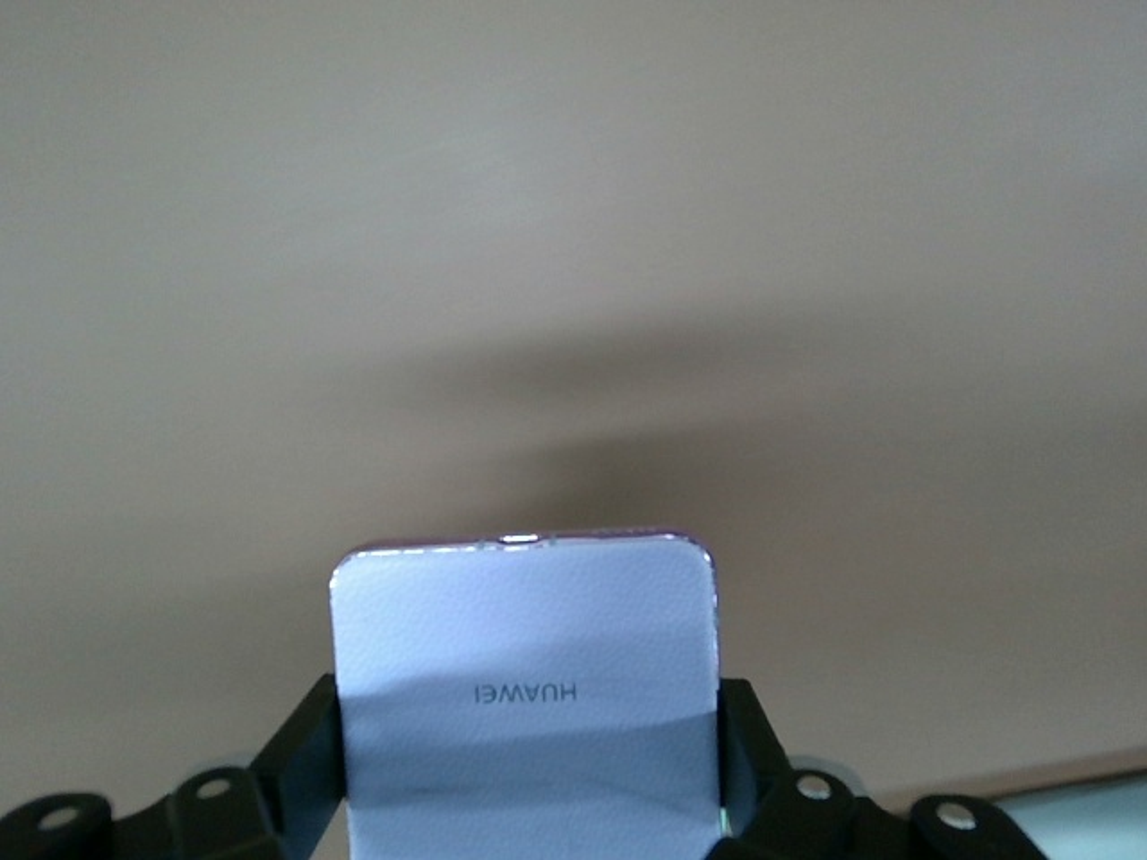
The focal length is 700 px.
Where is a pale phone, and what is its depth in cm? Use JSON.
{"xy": [527, 676], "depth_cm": 12.9}
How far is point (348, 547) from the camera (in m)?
0.340
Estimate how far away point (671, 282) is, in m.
0.316
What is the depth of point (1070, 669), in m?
0.382
